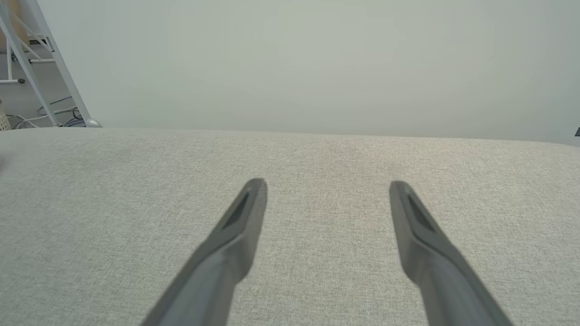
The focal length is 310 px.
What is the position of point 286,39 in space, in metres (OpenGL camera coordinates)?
(-0.006, 0.241, -0.602)

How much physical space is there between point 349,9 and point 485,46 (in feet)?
0.827

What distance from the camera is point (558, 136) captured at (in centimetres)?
57.5

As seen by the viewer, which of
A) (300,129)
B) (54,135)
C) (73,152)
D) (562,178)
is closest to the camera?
(562,178)

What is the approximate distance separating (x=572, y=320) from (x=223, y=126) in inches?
27.52

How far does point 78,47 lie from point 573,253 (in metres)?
0.943

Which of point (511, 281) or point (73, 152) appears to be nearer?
point (511, 281)

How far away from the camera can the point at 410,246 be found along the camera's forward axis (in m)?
0.083

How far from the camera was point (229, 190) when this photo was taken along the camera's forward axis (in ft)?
1.143

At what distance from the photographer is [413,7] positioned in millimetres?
514

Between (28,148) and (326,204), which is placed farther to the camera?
(28,148)

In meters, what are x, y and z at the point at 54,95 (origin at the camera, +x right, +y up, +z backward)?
(-1.302, 0.372, -1.780)

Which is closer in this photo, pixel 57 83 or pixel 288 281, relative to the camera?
pixel 288 281

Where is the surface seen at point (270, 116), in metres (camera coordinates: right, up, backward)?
(-0.043, 0.107, -0.713)

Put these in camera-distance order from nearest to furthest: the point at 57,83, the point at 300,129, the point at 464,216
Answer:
the point at 464,216 → the point at 300,129 → the point at 57,83

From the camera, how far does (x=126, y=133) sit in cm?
51.4

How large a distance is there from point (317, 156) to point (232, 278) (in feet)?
1.075

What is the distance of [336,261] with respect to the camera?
0.258 m

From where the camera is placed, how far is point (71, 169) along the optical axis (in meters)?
0.412

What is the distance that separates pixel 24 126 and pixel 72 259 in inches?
62.98

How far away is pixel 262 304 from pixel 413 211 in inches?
7.07

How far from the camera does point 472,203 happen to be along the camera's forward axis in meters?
0.303

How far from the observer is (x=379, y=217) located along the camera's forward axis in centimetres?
29.6
